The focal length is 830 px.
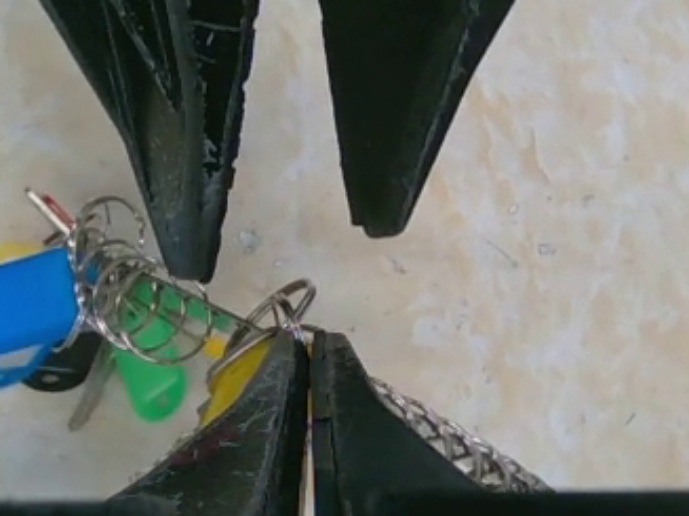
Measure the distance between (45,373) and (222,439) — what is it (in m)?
0.195

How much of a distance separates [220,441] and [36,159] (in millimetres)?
215

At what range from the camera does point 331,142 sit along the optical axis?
1.099 feet

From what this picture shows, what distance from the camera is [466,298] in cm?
35.7

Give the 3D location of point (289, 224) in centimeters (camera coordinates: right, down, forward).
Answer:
(-2.1, -1.3, 32.2)

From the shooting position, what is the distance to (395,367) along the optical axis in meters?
0.336

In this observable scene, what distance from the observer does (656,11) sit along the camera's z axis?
43.8cm

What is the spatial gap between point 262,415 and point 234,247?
212 millimetres

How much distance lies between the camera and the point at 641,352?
1.314ft

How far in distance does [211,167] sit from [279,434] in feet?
0.170

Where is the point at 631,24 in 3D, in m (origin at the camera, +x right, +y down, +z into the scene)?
(0.149, -0.122, 0.428)

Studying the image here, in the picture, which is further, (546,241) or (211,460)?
(546,241)

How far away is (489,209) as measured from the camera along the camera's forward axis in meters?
0.368

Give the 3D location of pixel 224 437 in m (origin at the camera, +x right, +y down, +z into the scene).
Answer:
(-0.014, 0.020, 0.095)

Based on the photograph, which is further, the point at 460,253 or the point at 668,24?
the point at 668,24

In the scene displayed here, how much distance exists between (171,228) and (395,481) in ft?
0.242

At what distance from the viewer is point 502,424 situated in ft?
1.172

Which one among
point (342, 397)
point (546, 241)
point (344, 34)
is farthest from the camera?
point (546, 241)

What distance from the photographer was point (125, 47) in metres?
0.139

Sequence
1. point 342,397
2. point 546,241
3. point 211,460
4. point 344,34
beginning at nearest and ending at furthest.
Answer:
point 211,460 < point 342,397 < point 344,34 < point 546,241

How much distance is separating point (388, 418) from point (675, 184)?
1.214ft

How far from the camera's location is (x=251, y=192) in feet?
1.038

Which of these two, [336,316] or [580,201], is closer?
[336,316]
